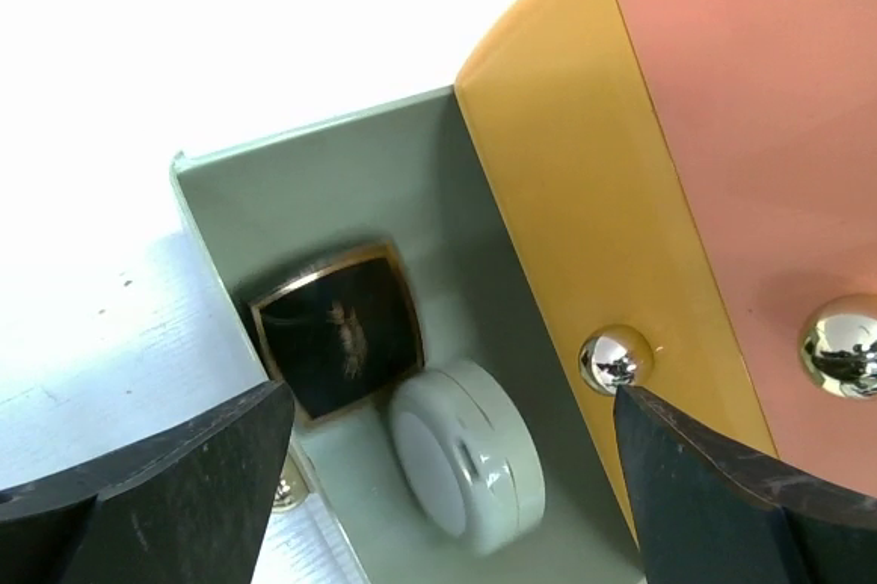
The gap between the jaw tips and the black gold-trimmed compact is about 9.5 cm.
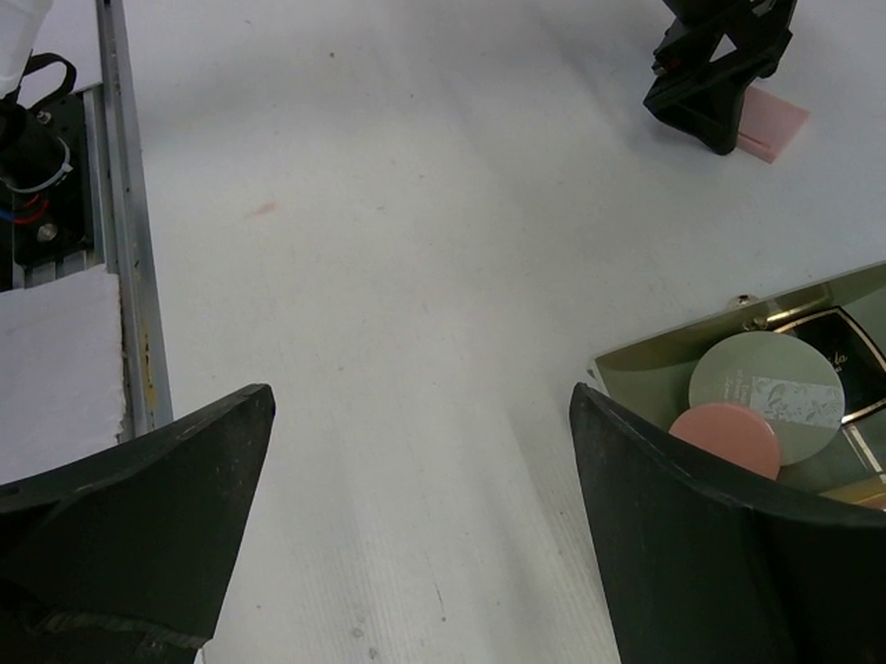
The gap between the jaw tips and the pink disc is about 21.8 cm.
